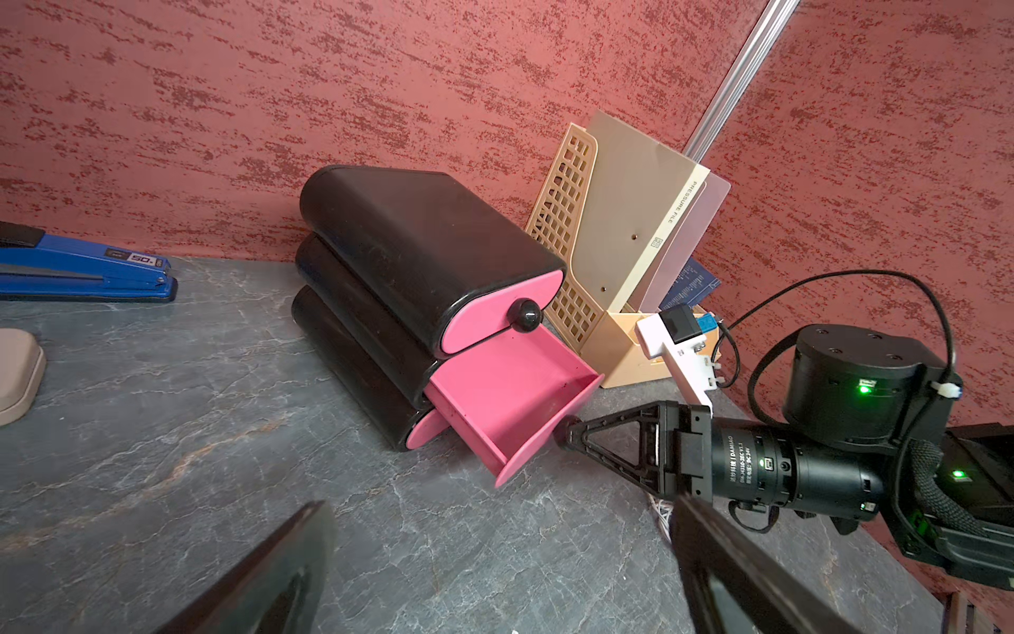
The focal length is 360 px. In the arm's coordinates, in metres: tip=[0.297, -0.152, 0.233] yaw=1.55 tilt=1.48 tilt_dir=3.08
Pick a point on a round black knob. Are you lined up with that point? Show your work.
Round black knob: pixel (523, 313)
Spot straight below the gripper: below the image
Offset right in the image ≈ 0.045 m
Offset up in the image ≈ 0.212 m
Image right, in the arm's axes = (cos(yaw), sin(yaw)) = (cos(1.55), sin(1.55)) = (0.021, 1.000)
Image up, in the arm's axes = (-sin(yaw), cos(yaw)) = (-1.000, 0.021)
Move = offset right × image right + offset up × image up = 0.045 × (0.021, 1.000) + 0.212 × (-1.000, 0.021) = (-0.211, 0.049) m
Target = tip + move = (0.297, -0.152) + (-0.211, 0.049) = (0.086, -0.103) m
Length of the move = √((-0.211)² + 0.049²) = 0.217 m
Lined up (within 0.02 m)? 0.217 ≥ 0.02, so no
